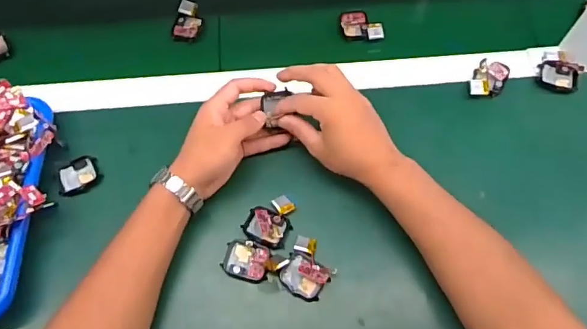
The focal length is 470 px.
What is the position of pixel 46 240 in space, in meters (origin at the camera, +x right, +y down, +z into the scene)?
(-0.262, 0.081, 0.494)

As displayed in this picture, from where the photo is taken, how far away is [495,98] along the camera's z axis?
55.2 centimetres

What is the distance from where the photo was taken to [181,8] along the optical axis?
601 millimetres

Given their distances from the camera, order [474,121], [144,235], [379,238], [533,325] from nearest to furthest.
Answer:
[533,325], [144,235], [379,238], [474,121]

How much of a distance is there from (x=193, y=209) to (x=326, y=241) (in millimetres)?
141

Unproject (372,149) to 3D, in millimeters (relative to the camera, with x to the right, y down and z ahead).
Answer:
(78, -15, 459)

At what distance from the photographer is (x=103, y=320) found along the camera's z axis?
1.339 feet

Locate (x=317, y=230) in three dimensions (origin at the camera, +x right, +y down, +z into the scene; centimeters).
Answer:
(2.6, 7.0, 49.4)

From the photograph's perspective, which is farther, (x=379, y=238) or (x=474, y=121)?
(x=474, y=121)

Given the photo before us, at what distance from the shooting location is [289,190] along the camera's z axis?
0.510 m

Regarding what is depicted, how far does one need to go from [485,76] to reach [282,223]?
0.987 feet

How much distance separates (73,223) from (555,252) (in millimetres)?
536

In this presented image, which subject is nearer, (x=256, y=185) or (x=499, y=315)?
(x=499, y=315)

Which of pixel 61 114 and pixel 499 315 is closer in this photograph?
pixel 499 315

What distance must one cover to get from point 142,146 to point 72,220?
0.115m

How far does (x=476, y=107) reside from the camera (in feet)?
1.827

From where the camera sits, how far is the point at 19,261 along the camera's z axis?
0.459m

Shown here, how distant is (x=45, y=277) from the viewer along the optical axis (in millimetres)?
493

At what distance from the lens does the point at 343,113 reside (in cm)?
46.3

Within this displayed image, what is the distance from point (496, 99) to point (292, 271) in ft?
1.033

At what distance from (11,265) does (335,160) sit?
330 mm

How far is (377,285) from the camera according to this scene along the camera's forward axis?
18.50 inches

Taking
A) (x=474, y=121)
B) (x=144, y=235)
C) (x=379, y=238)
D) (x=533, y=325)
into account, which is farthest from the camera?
(x=474, y=121)
